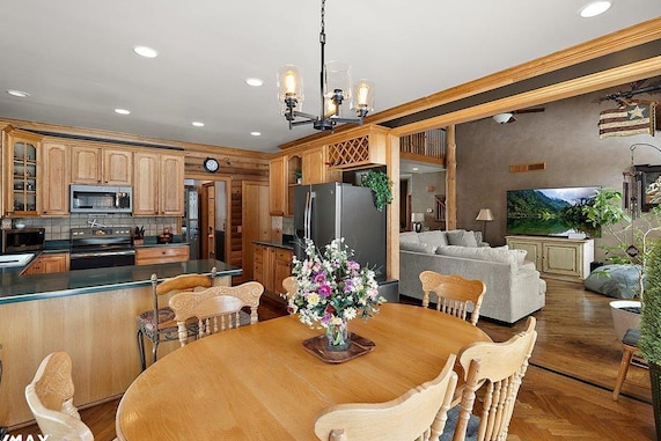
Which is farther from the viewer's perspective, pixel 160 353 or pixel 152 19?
pixel 160 353

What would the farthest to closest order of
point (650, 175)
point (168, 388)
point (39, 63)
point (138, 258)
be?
point (650, 175), point (138, 258), point (39, 63), point (168, 388)

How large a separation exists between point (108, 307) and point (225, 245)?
167 inches

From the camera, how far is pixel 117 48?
2380mm

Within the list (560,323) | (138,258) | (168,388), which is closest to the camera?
(168,388)

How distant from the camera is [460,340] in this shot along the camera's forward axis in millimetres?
1619

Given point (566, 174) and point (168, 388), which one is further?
point (566, 174)

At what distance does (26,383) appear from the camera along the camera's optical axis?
2.27m

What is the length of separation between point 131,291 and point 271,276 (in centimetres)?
275

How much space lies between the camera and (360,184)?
4.63 m

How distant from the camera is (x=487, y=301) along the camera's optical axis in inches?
161

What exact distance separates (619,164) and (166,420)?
8.26 meters

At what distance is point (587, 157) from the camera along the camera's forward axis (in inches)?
260

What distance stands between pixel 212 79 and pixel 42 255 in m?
3.29

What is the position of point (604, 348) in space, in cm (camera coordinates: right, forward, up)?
(277, 323, -129)

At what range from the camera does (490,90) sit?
112 inches

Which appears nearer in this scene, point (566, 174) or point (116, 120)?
point (116, 120)

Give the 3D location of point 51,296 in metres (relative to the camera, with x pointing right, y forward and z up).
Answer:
(-1.76, 2.15, -0.48)

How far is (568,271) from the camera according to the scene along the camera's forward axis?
639 cm

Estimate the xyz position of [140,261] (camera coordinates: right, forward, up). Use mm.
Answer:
(-2772, 4934, -589)

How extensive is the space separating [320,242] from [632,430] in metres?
3.07

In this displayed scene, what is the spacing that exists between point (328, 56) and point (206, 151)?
4203mm

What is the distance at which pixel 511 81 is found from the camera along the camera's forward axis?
267cm
